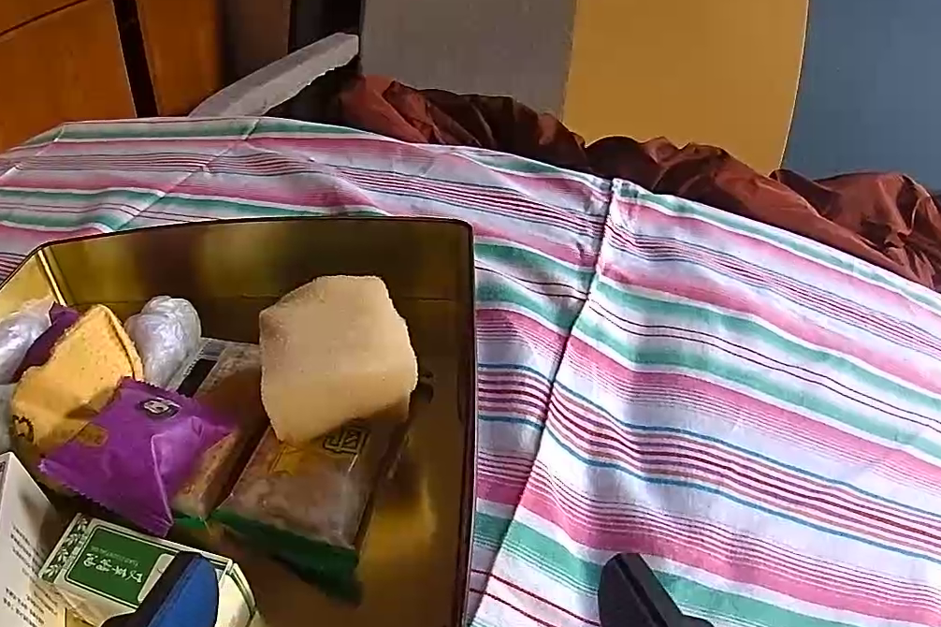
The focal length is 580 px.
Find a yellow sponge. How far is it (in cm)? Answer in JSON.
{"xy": [338, 355], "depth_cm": 20.4}
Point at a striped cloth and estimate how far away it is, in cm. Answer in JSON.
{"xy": [847, 473], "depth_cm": 22.7}
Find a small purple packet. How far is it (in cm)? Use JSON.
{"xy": [140, 447], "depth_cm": 18.8}
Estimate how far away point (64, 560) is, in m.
0.171
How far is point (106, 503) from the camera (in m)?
0.183
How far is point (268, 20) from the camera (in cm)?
114.7
